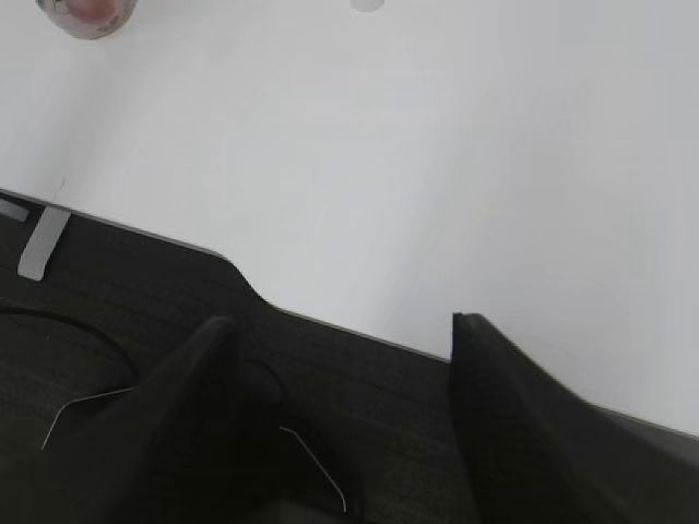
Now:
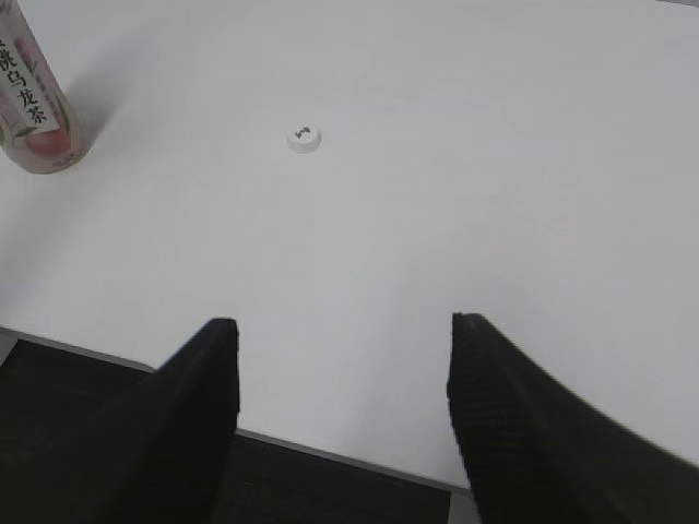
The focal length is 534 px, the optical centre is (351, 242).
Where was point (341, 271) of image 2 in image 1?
[405, 159]
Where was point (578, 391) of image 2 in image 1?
[645, 296]
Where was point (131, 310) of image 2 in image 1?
[196, 196]
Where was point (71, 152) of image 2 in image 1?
[116, 14]
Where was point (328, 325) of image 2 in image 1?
[390, 219]
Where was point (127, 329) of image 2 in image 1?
[193, 215]
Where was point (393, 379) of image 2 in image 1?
[455, 276]
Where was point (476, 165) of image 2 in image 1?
[566, 30]
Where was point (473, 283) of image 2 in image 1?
[547, 176]
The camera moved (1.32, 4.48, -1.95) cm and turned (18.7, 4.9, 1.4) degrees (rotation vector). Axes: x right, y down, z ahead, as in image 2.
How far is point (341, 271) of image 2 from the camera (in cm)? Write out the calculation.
Same point in image 1: (405, 159)
Lens distortion: small
Without the rotation = (405, 159) rotated by (-18.7, -4.9, -1.4) degrees = (359, 334)
Shift in y = 334 - 271 = 63 px
Pixels from centre = 334 - 242 = 92 px
Depth = (focal length * move down - pixels from centre * move ahead) / shift = (534 * 4.48 - 92 * (-1.95)) / 63 = (2392.32 - (-179.4)) / 63 = 2571.72 / 63 = 40.8 cm
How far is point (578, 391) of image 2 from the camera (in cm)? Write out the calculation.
Same point in image 1: (645, 296)
Lens distortion: small
Without the rotation = (645, 296) rotated by (-18.7, -4.9, -1.4) degrees = (614, 471)
Shift in y = 471 - 391 = 80 px
Pixels from centre = 471 - 242 = 229 px
Depth = (focal length * move down - pixels from centre * move ahead) / shift = (534 * 4.48 - 229 * (-1.95)) / 80 = (2392.32 - (-446.55)) / 80 = 2838.87 / 80 = 35.5 cm
